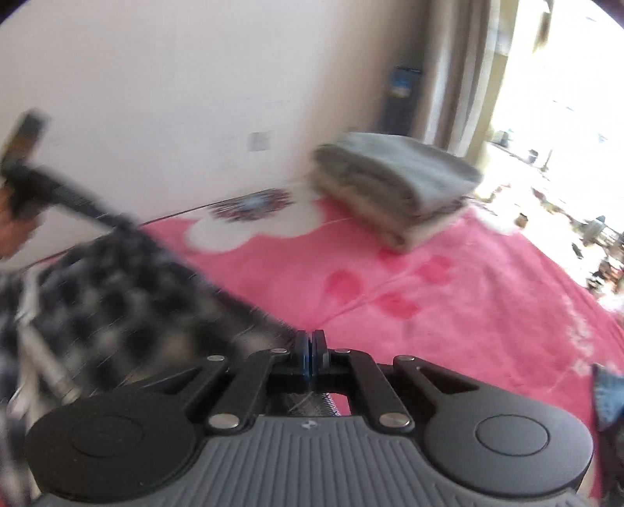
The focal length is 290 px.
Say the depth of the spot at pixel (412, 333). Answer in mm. 289 mm.
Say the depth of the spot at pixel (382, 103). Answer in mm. 1256 mm.
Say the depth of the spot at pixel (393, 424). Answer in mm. 55 mm.
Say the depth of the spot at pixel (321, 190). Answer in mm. 465 mm.
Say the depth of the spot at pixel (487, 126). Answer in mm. 1281 mm.
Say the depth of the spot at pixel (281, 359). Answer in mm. 93 mm.
